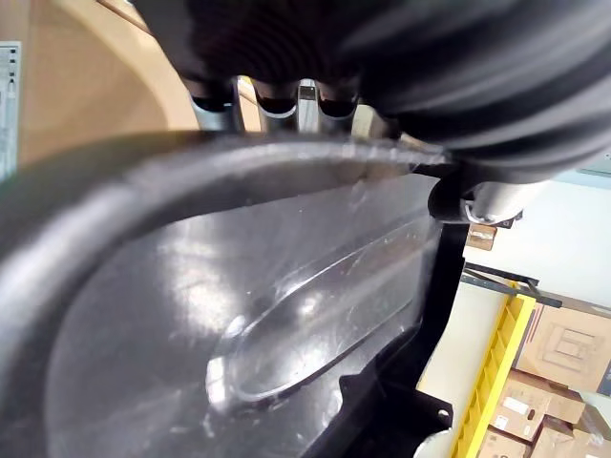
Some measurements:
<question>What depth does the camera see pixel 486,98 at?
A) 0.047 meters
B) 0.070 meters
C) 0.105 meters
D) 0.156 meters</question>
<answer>A</answer>
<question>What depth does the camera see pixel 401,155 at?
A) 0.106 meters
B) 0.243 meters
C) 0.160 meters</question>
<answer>A</answer>
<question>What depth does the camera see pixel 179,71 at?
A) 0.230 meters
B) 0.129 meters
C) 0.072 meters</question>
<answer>C</answer>
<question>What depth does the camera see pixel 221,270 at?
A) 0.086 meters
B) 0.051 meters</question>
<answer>A</answer>
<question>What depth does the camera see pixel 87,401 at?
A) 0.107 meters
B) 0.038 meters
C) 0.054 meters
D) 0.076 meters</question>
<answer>D</answer>
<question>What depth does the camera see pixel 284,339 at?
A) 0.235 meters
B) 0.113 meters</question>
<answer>B</answer>
